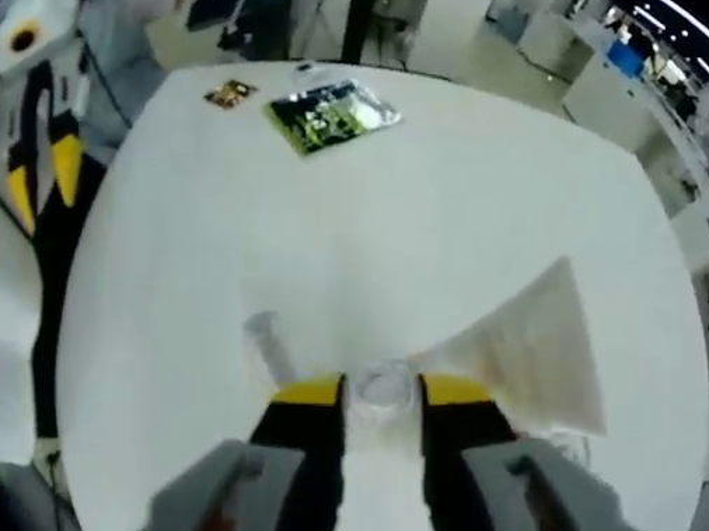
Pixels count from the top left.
1. How far apart are the point at (x=376, y=464) and the point at (x=314, y=130) in real space, point to point? No need to be exact.
~355 mm
2. Find the distance between the point at (x=376, y=464) and the camera. No need to be exact.
~200 mm
3. Is it the point at (x=430, y=25) or the point at (x=314, y=130) that's closer to the camera?
the point at (x=314, y=130)
4. Estimate the real-world distance between the point at (x=398, y=293) and the point at (x=430, y=25). No need to be exact.
~1877 mm
